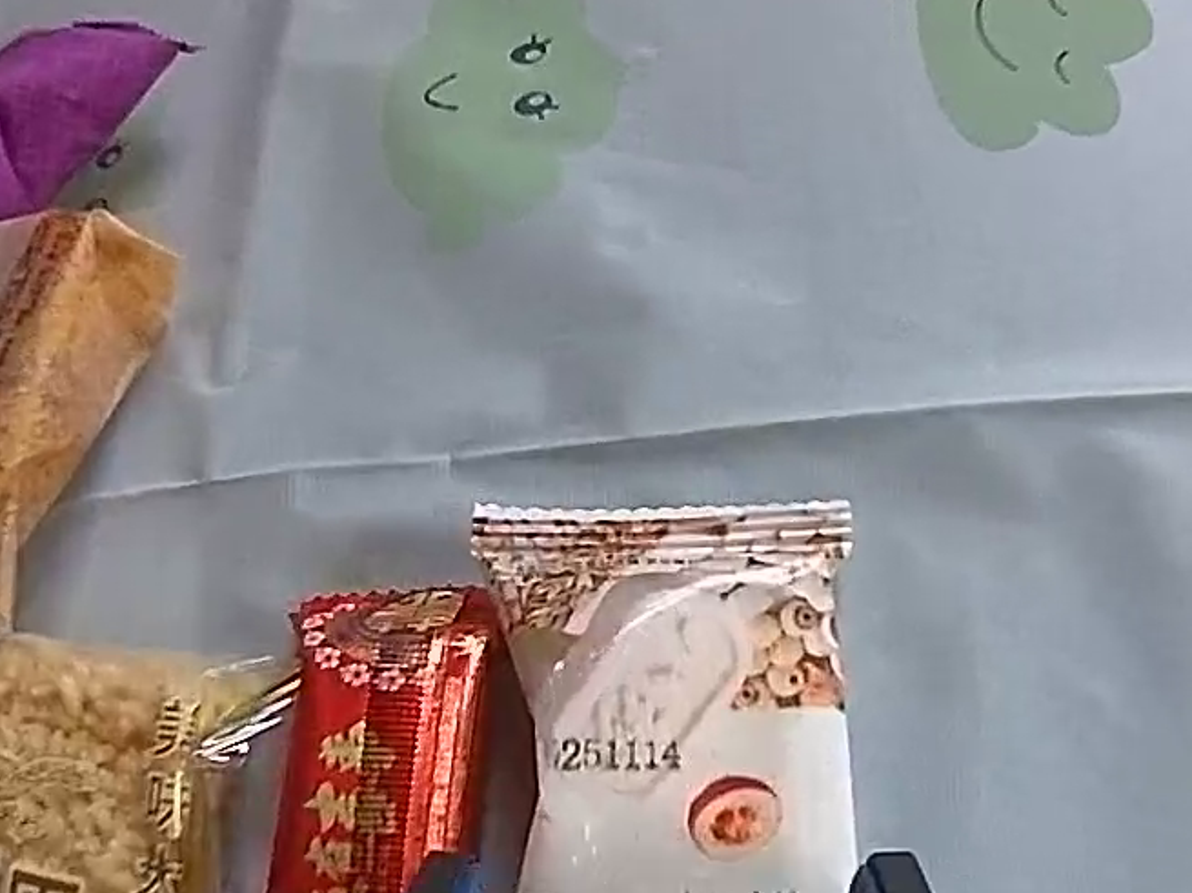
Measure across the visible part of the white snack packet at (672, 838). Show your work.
Physical span ≈ 3.9 cm
Edge pixels: (528, 844), (854, 832)
Apparent span = sqrt((854 - 528)^2 + (844 - 832)^2) = 326 px
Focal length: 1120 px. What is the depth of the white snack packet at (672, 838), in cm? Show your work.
Depth = focal length * physical span / apparent span = 1120 * 3.9 / 326 = 13.4 cm
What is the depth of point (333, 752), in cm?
13.9
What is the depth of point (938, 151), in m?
0.173
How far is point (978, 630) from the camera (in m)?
0.147
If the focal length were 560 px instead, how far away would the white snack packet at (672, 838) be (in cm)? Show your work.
Depth = focal length * physical span / apparent span = 560 * 3.9 / 326 = 6.7 cm
